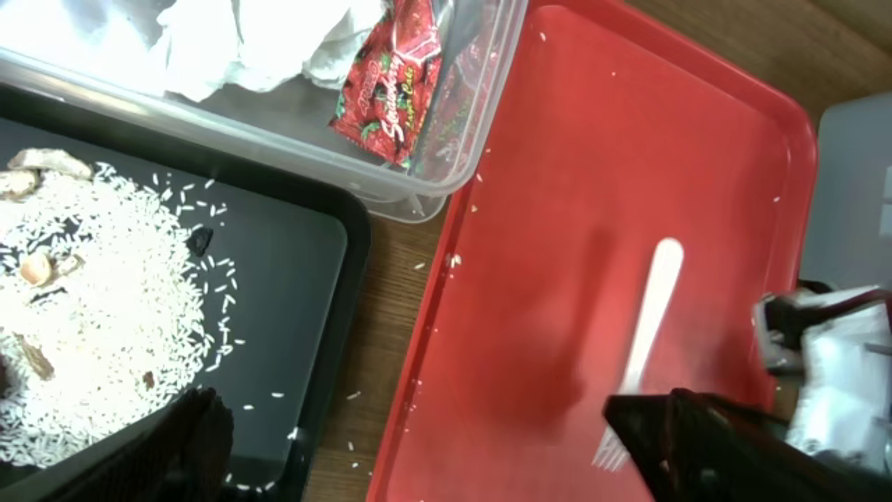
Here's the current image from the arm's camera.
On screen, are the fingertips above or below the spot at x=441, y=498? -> Above
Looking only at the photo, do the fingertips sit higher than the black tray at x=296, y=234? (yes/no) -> No
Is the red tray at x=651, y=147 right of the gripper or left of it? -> Right
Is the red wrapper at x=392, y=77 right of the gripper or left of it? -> Left
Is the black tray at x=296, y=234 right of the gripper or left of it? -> Left
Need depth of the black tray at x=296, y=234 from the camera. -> 26.7 centimeters
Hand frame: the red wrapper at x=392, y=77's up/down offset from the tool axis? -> Up by 4.7 centimeters
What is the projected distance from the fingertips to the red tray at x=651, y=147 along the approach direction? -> 27.7 centimeters
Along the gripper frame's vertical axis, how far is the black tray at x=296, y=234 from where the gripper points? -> Down by 3.6 centimeters
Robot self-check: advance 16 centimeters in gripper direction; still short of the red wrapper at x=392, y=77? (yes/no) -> Yes
